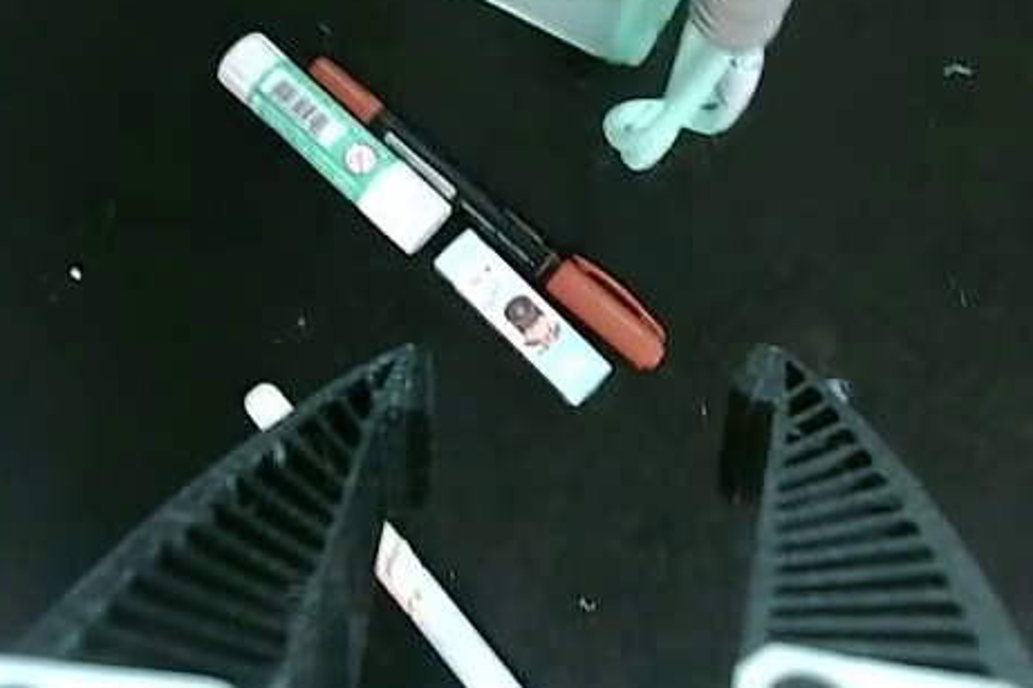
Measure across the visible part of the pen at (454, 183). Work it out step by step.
Actual size ≈ 14.9 cm
Edges: (311, 65), (662, 354)
Size in the image = √((662 - 311)² + (354 - 65)²) = 455 px
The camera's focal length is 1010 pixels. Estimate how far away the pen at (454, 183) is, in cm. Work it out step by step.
Distance = focal length · actual size / size in the image = 1010 · 14.9 / 455 = 33.1 cm
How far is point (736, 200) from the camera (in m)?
0.339
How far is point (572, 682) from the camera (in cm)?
30.4
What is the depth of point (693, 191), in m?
0.339
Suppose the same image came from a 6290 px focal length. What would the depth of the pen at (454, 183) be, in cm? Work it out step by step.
Distance = focal length · actual size / size in the image = 6290 · 14.9 / 455 = 206.0 cm
